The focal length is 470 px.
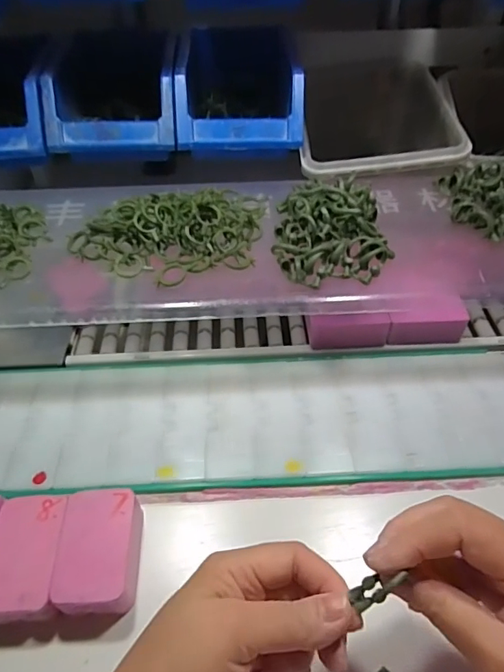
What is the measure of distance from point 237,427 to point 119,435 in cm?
9.5

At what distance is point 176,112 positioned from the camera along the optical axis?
439mm

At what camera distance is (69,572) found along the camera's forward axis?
11.28 inches

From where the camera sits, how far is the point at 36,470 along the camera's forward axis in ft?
1.176

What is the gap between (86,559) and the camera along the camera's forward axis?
0.291 meters

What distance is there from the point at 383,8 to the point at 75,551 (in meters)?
0.612

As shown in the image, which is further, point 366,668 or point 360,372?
point 360,372

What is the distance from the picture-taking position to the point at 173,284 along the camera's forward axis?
36.0 centimetres

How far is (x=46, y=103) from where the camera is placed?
43.6 cm

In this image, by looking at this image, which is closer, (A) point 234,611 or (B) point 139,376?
(A) point 234,611

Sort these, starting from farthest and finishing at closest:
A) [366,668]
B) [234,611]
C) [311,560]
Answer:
[366,668] > [311,560] > [234,611]

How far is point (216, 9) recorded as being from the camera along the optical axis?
1.683ft

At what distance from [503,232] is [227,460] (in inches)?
11.56

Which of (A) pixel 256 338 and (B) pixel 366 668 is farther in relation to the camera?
(A) pixel 256 338

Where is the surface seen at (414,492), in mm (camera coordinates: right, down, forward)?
(123, 118, 352)

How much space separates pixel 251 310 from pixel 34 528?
8.17 inches

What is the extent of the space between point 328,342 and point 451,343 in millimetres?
118

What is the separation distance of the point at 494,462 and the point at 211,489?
0.217 metres

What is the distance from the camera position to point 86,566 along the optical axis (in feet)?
0.947

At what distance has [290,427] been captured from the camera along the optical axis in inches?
15.13

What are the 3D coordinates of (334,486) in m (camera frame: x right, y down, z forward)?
(0.063, 0.115, 0.357)

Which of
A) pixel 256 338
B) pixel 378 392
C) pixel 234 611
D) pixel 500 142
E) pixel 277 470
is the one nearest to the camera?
pixel 234 611

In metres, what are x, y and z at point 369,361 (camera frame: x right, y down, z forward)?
(0.108, 0.024, 0.429)
